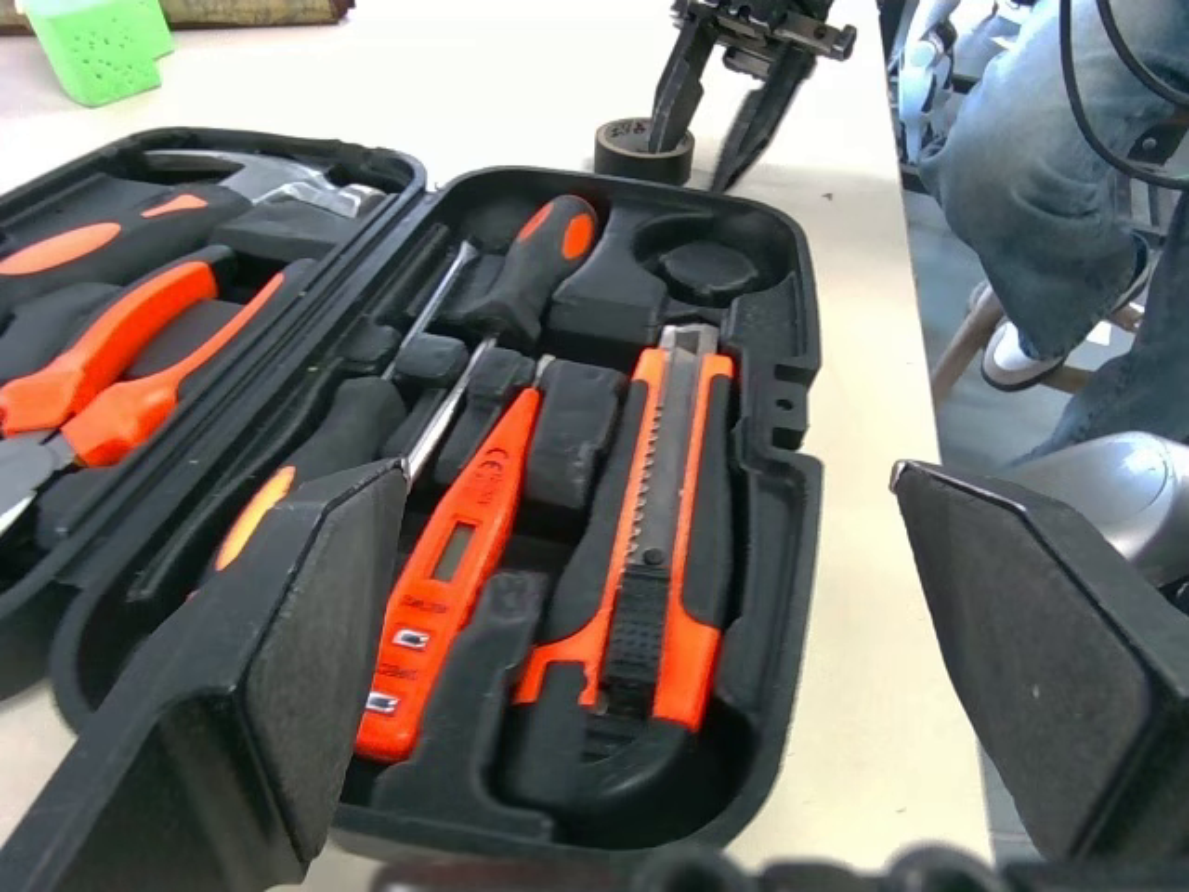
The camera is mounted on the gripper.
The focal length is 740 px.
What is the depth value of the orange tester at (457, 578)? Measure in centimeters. 16.4 cm or so.
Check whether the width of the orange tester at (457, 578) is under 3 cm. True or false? True
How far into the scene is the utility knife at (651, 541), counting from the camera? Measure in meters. It's roughly 0.171 m from the lens.
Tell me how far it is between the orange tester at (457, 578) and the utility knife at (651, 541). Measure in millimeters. Approximately 45 mm.
